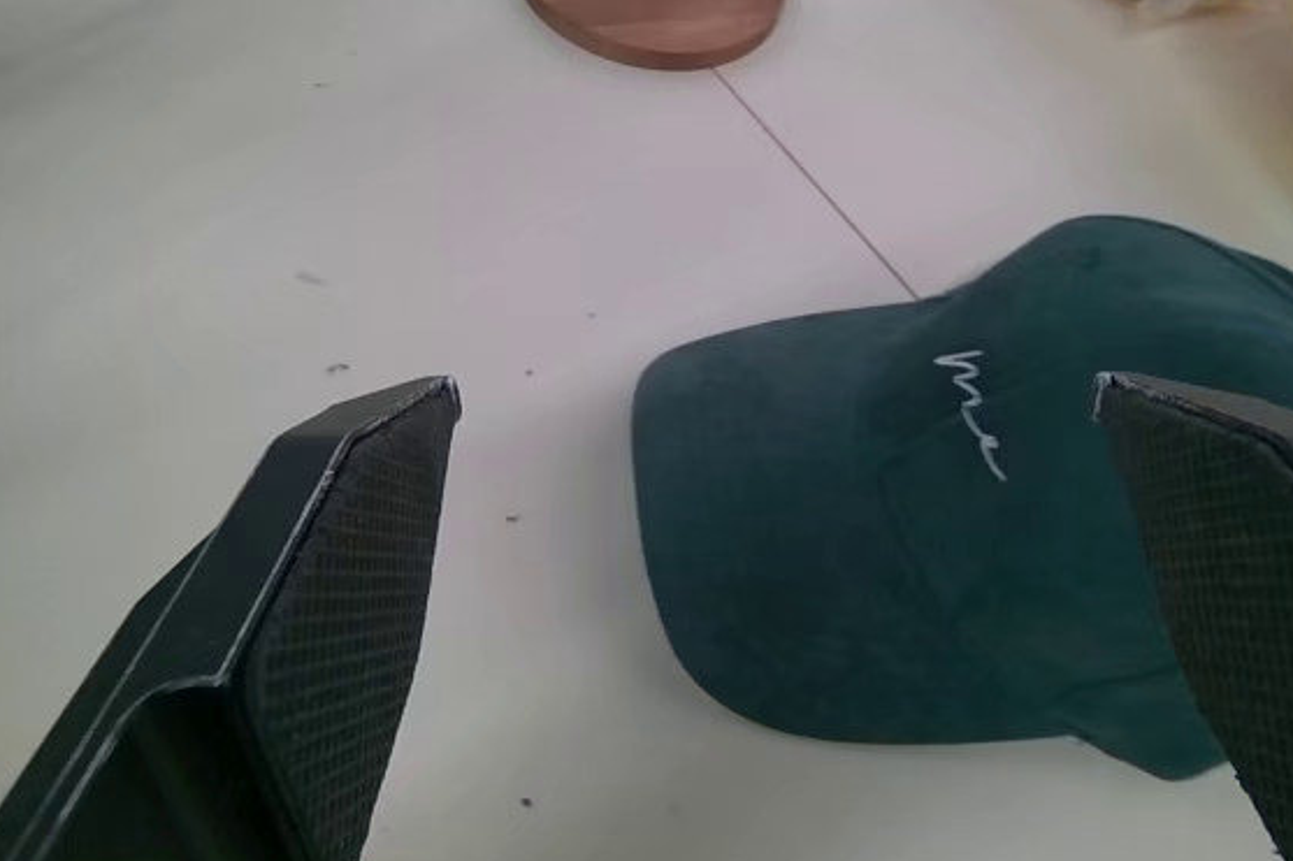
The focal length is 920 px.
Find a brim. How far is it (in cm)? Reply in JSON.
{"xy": [802, 618], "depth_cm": 27.7}
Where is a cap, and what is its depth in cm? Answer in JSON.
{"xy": [894, 555], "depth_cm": 27.2}
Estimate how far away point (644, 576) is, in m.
0.302
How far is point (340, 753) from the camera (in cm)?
7.0
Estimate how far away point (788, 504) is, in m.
0.286
